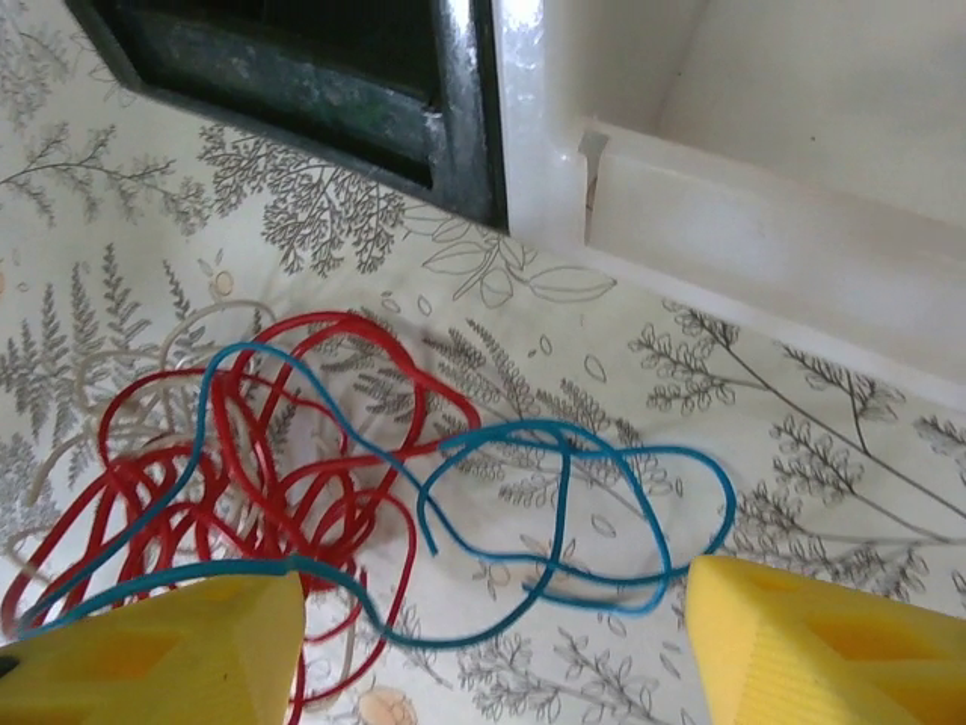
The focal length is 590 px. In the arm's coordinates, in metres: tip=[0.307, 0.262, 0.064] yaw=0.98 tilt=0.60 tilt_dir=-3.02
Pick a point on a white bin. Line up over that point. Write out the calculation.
White bin: at (806, 139)
Going straight down, the gripper lands at: (579, 510)
Error right in the image ≈ 0.049 m
Error up in the image ≈ 0.079 m
Image right, in the arm's axes = (cos(yaw), sin(yaw)) = (cos(0.98), sin(0.98)) = (0.557, 0.830)
Image up, in the arm's axes = (-sin(yaw), cos(yaw)) = (-0.830, 0.557)
Move = error right × image right + error up × image up = 0.049 × (0.557, 0.830) + 0.079 × (-0.830, 0.557) = (-0.038, 0.085) m
Goal = tip + move = (0.307, 0.262) + (-0.038, 0.085) = (0.269, 0.347) m
Length of the move = √((-0.038)² + 0.085²) = 0.093 m
Lined up before moving (within 0.02 m)? 0.093 ≥ 0.02, so no
